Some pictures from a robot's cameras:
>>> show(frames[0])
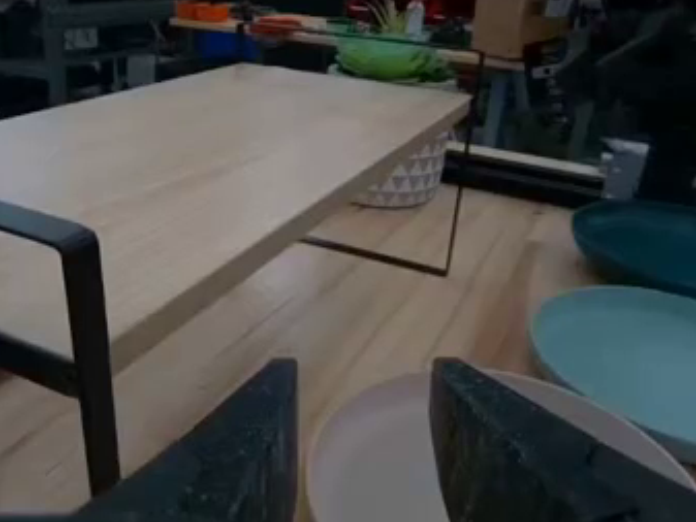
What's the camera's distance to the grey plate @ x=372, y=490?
Around 32.8 centimeters
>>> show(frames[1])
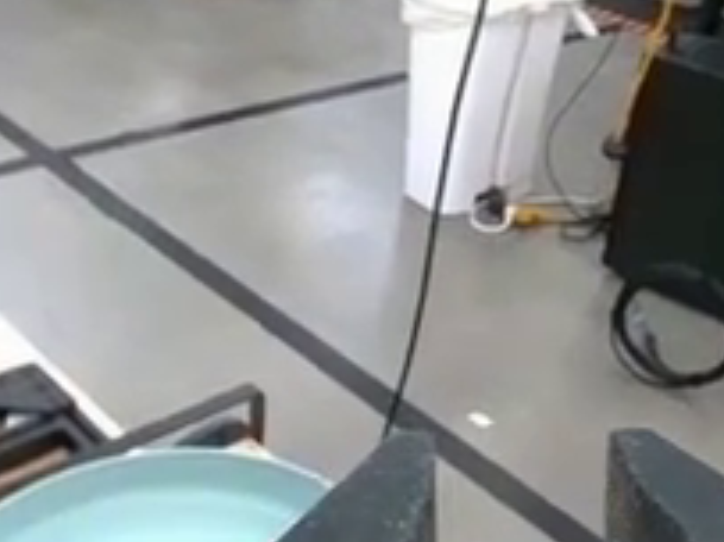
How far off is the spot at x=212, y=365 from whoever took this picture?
Around 248.5 centimeters
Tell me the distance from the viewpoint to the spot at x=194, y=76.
Around 389.2 centimeters
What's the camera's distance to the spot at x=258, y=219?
Around 306.6 centimeters
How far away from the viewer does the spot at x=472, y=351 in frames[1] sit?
Around 258.1 centimeters
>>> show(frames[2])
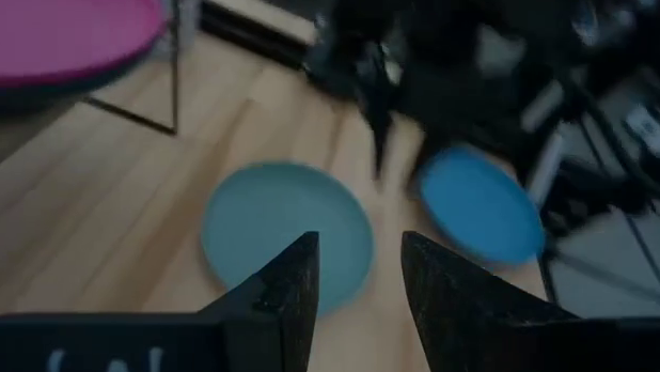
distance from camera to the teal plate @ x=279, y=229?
Around 38.2 centimeters
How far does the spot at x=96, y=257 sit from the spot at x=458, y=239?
Around 39.6 centimeters
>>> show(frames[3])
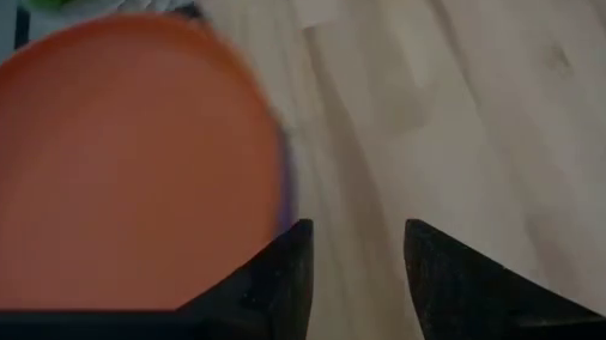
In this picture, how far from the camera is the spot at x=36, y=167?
Around 23.4 centimeters
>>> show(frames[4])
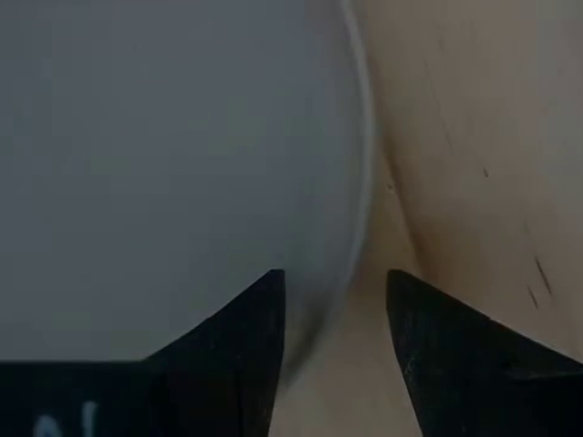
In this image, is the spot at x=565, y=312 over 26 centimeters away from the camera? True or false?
False
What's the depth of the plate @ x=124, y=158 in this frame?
Around 12.7 centimeters
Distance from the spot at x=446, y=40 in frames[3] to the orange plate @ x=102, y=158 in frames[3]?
Around 32.7 centimeters
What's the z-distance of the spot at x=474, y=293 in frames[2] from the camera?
Around 6.6 centimeters
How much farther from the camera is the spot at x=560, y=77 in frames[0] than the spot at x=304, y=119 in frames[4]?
43.4 centimeters
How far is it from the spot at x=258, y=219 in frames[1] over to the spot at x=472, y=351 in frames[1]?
Around 77.5 centimeters
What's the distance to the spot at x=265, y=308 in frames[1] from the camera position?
Around 267.9 centimeters
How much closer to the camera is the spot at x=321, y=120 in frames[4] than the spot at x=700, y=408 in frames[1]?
231.3 centimeters
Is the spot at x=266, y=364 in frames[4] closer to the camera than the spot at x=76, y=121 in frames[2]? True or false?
True
